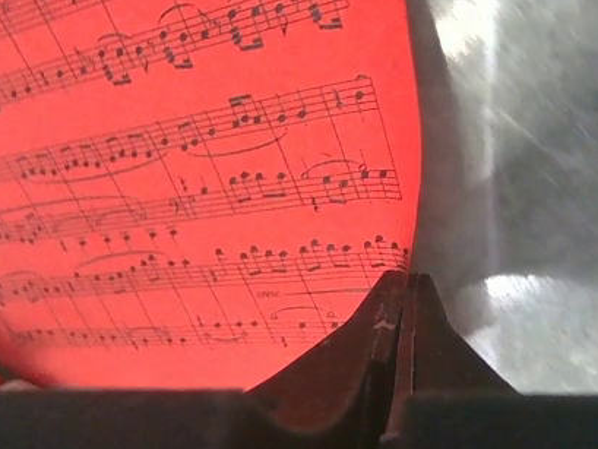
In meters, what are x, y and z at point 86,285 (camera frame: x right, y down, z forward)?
(-0.065, 0.019, 0.219)

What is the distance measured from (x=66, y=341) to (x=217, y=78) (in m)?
0.133

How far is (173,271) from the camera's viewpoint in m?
0.195

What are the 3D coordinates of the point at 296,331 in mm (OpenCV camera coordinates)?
(0, 30, 183)

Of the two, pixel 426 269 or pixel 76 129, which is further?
pixel 76 129

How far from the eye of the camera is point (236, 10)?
0.455 feet

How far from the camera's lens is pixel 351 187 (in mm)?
148

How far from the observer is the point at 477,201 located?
13.4 centimetres

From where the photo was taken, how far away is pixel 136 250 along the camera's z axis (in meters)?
0.198

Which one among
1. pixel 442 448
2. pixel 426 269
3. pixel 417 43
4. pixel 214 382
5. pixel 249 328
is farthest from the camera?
pixel 214 382

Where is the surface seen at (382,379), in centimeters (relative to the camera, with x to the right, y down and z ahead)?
(1.1, 2.1, 8.4)

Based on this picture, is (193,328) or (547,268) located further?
(193,328)

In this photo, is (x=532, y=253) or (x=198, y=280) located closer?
(x=532, y=253)

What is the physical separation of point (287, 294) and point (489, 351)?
2.22 inches

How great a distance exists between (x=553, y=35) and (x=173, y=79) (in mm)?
89

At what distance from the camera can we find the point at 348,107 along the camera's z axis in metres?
0.137

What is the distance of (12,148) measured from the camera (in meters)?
0.201

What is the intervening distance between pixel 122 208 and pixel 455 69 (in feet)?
0.356

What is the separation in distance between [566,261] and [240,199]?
8.2 cm

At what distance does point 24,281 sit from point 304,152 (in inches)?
5.14

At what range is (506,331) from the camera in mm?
147

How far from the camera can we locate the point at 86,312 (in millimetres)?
228

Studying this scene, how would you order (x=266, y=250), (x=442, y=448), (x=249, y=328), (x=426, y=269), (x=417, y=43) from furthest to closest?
(x=249, y=328) → (x=266, y=250) → (x=426, y=269) → (x=417, y=43) → (x=442, y=448)
